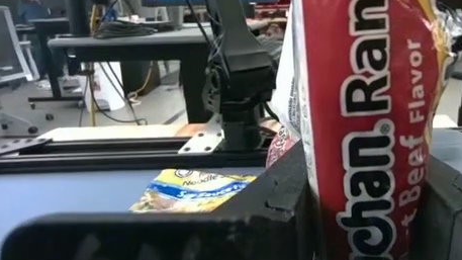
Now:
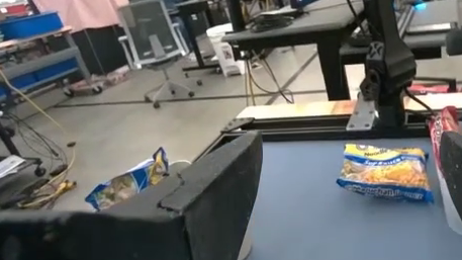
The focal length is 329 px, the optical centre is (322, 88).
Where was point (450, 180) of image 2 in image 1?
on the gripper
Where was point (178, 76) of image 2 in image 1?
[19, 107]
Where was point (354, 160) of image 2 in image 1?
[164, 191]
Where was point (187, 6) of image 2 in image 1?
[47, 24]
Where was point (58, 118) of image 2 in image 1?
out of view
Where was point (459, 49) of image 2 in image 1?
moved
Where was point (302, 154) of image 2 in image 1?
[102, 188]
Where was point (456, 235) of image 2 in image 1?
out of view
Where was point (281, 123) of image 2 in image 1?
[90, 147]
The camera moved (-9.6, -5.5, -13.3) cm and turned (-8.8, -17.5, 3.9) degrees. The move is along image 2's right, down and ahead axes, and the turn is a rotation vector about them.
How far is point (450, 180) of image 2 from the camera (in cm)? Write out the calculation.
Match in image 1: it moves with the camera, so can't triangulate
Estimated depth: about 9.8 cm
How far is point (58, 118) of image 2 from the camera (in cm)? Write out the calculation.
Match in image 1: out of view, so can't triangulate
Estimated depth: about 390.1 cm
